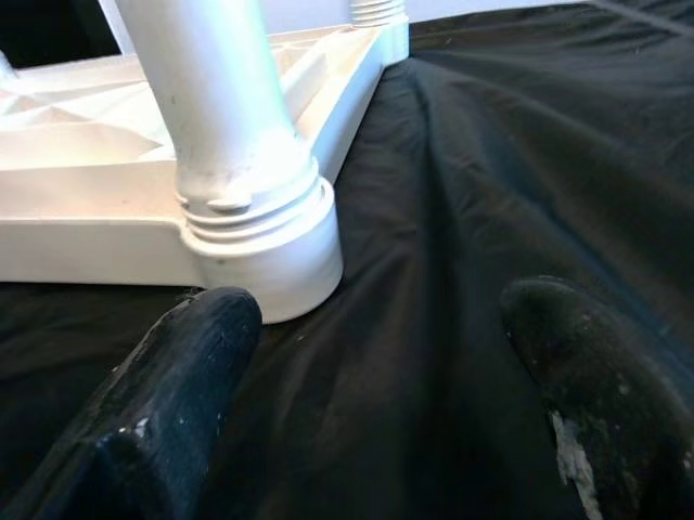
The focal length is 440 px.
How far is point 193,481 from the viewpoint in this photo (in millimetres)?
67

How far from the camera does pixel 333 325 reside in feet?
0.47

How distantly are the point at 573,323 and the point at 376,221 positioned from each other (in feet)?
0.42

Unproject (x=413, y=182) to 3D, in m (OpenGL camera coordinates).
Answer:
(0.034, 0.037, -0.223)

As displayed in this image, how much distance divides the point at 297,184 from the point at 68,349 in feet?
0.34

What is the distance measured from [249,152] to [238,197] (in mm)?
13

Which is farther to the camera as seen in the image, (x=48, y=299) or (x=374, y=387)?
(x=48, y=299)

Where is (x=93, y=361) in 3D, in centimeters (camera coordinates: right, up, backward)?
(-8.6, -3.6, -14.9)

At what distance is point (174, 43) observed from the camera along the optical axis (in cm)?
10.5

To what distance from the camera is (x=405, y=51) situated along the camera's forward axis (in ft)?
1.55

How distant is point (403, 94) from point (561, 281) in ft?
1.02

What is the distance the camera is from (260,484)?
104mm

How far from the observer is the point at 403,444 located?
10.7 cm

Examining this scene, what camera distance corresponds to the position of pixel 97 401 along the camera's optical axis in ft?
0.20

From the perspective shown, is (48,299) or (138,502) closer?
(138,502)

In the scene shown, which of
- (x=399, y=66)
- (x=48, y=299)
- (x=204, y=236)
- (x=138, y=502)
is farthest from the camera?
(x=399, y=66)

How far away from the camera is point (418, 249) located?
171mm

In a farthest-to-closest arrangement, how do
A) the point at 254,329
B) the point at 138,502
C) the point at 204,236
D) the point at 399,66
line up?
the point at 399,66, the point at 204,236, the point at 254,329, the point at 138,502

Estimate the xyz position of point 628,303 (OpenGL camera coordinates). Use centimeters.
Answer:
(8.4, -1.4, -13.1)

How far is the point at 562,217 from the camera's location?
0.18 metres

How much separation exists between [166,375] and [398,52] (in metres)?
0.47

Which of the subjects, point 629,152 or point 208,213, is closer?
point 208,213

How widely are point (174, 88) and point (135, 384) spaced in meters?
0.08
